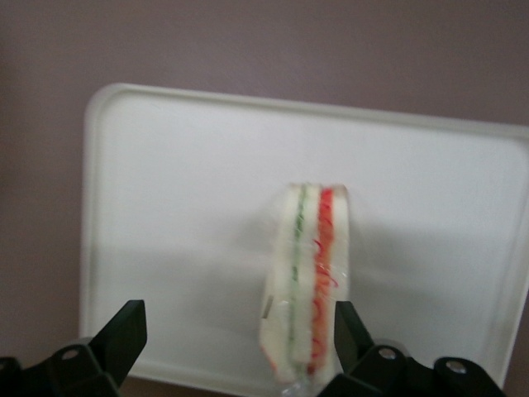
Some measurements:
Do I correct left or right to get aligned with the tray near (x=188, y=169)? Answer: left
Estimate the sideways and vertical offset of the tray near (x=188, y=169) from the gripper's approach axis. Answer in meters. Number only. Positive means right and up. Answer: [-0.056, 0.061]
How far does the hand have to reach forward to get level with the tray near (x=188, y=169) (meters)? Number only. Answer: 0.131
